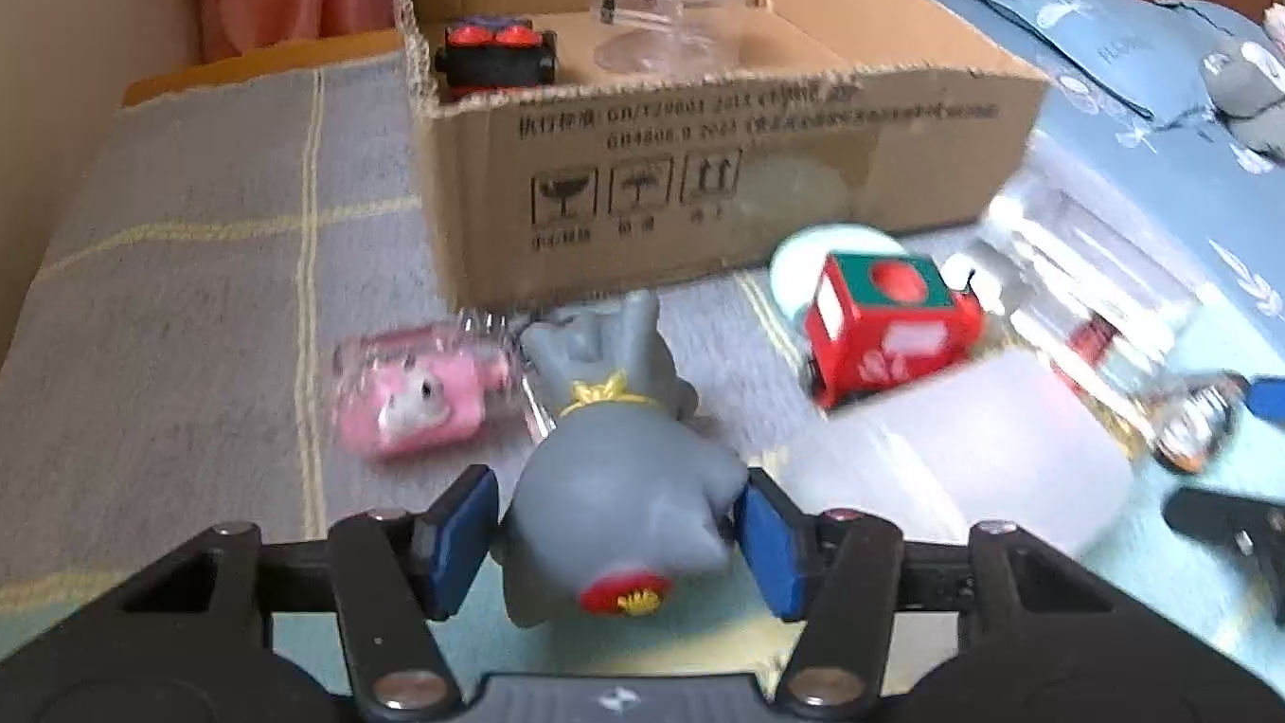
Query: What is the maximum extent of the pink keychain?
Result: 5.4 centimetres
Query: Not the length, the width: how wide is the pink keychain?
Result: 3.3 centimetres
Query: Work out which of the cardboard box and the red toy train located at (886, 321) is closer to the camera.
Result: the red toy train
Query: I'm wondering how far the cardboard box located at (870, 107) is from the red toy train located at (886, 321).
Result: 8.6 centimetres
